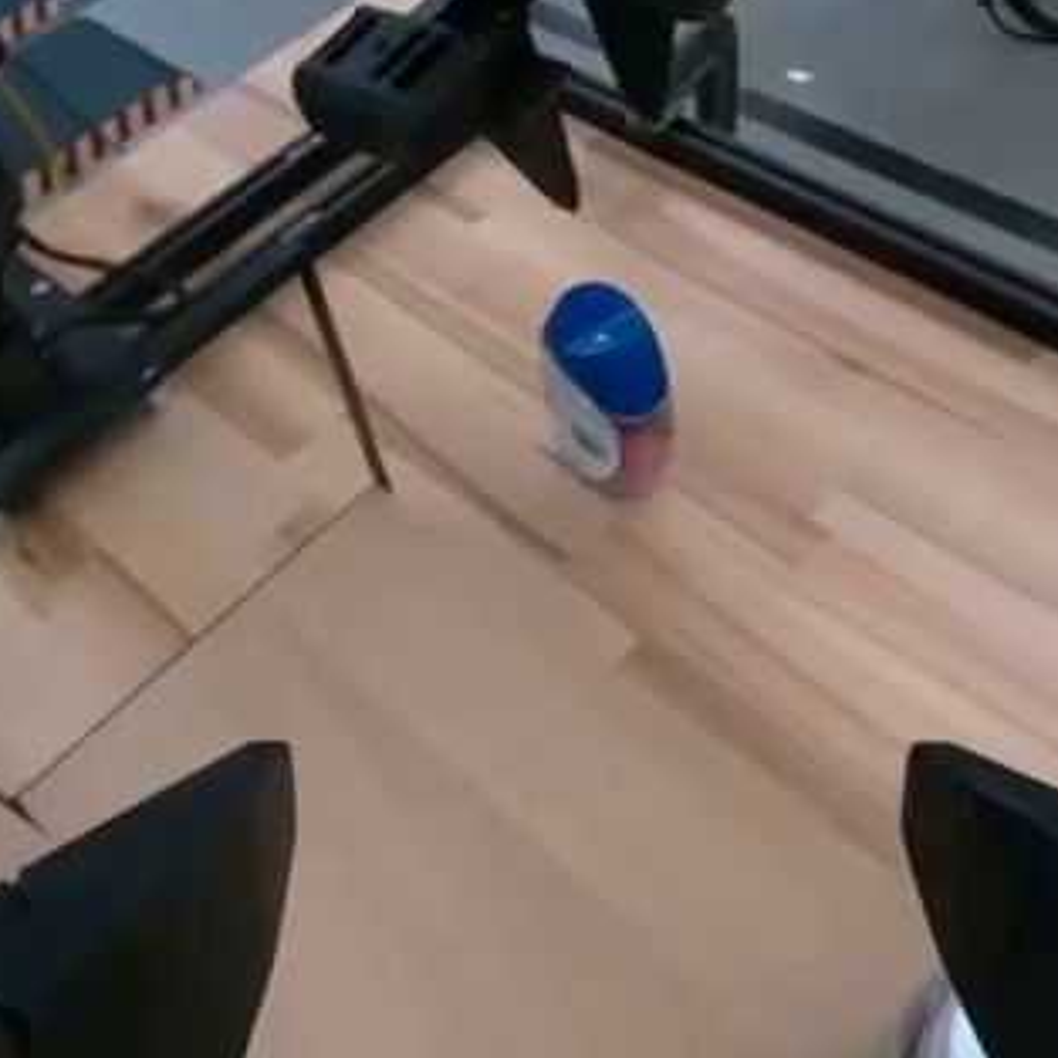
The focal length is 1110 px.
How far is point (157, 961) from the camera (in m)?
0.074
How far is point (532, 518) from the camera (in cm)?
52.2
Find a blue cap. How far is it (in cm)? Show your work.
Location: (603, 339)
Opposite edges: (560, 298), (665, 403)
Size in pixels = sqrt((665 - 560)^2 + (403 - 298)^2) = 148 px
Actual size ≈ 6.3 cm
Depth = focal length * actual size / size in pixels = 1110 * 6.3 / 148 = 47.2 cm
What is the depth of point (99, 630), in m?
0.522
